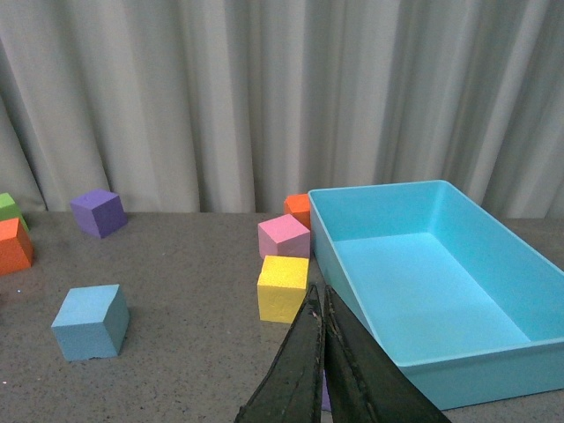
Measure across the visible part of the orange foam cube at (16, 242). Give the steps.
Actual size ~ 8.5 cm
Edge pixels: (16, 218), (16, 270)
Size in pixels = 270 - 218 = 52 px
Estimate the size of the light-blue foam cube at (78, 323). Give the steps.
Actual size ~ 8.4 cm
Edge pixels: (51, 326), (127, 319)
Size in pixels = sqrt((127 - 51)**2 + (326 - 319)**2) = 76 px
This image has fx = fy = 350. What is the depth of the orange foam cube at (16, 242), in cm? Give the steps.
Depth = focal length * actual size / size in pixels = 350 * 8.5 / 52 = 57.2 cm
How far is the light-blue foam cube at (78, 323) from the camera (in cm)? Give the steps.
Depth = focal length * actual size / size in pixels = 350 * 8.4 / 76 = 38.7 cm
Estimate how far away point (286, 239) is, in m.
0.507
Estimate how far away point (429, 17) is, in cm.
55.1
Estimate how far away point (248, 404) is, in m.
0.061
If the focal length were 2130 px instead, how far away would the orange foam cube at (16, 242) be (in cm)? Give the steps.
Depth = focal length * actual size / size in pixels = 2130 * 8.5 / 52 = 348.2 cm
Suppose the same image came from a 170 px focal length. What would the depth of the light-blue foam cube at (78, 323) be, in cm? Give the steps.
Depth = focal length * actual size / size in pixels = 170 * 8.4 / 76 = 18.8 cm
